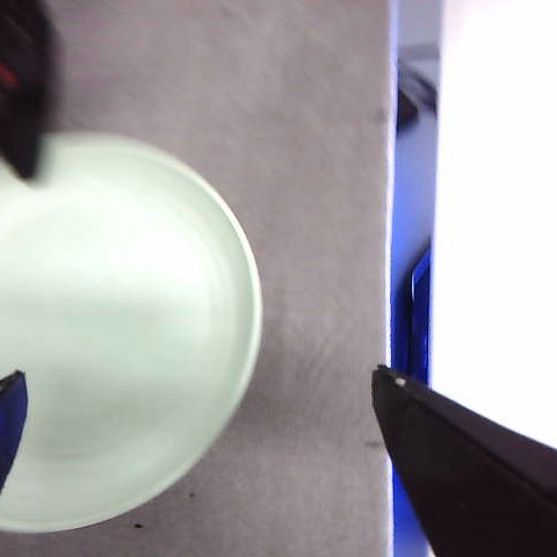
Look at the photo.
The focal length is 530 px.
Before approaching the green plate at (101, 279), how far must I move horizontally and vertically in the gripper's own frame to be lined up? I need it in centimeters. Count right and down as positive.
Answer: -6.0, 3.9
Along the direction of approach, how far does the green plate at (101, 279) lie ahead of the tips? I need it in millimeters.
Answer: 182
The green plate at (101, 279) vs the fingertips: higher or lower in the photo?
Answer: higher
